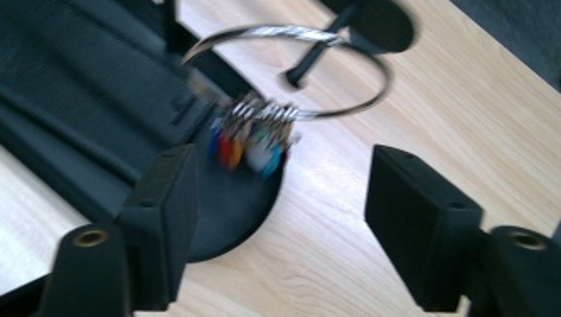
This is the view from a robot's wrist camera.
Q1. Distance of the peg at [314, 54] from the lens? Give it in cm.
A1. about 13.3 cm

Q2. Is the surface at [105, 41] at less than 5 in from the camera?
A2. no

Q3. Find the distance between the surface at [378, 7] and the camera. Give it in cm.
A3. about 13.6 cm

